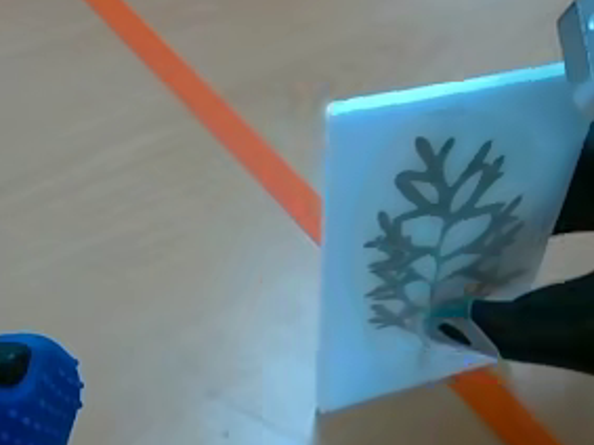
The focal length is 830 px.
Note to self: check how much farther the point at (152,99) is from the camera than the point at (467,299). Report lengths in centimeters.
17.7 cm

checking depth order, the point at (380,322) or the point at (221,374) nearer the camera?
the point at (380,322)

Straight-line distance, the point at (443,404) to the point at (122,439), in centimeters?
13.4 cm

